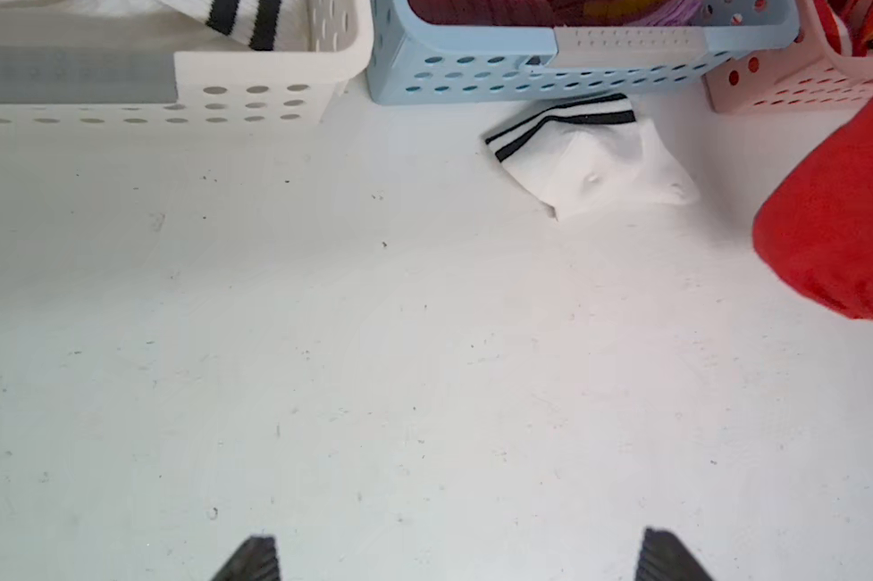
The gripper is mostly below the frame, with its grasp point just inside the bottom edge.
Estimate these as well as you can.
To bring the tool in line with the blue basket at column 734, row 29, nudge it right.
The approach-axis offset between the TCP and the blue basket is 0.225 metres.
The lateral offset of the white sock at column 584, row 153 from the gripper fingertips is 0.060 metres right.
The approach depth from the fingertips to the white sock at column 584, row 153 is about 0.219 metres.
